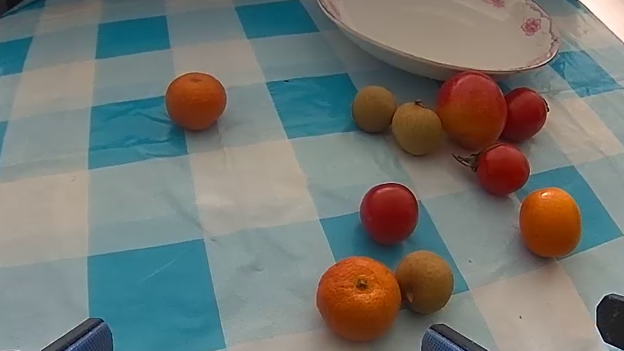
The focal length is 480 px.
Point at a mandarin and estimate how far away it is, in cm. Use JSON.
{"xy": [359, 299], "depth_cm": 17.8}
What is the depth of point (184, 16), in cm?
35.7
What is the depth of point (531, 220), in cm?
20.7
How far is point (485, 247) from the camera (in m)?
0.219
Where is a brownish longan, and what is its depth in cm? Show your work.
Location: (425, 281)
Edge pixels: (416, 251), (436, 311)
Apparent span = sqrt((436 - 416)**2 + (311 - 251)**2) = 63 px
Real span ~ 2.7 cm
Distance = focal length * real span / apparent span = 480 * 2.7 / 63 = 20.6 cm
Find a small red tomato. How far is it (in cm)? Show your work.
Location: (389, 213)
Edge pixels: (389, 183), (389, 246)
Apparent span = 246 - 183 = 63 px
Real span ~ 2.9 cm
Distance = focal length * real span / apparent span = 480 * 2.9 / 63 = 22.1 cm
